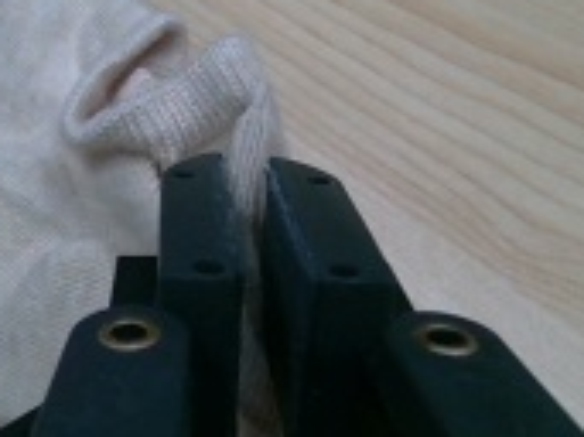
The depth of the cuff at x=172, y=93 is 4.8 in.
Point x=462, y=100 lies at roughly 8.2 in from the camera.
A string stretched from the cuff at x=172, y=93 to point x=455, y=131 would measure 4.0 in.
Of point x=257, y=100 and point x=42, y=291, nearest the camera position is point x=42, y=291.
Seen from the camera, point x=25, y=73 lies at a depth of 5.2 in.
Point x=411, y=25 lies at roughly 9.0 in from the camera.
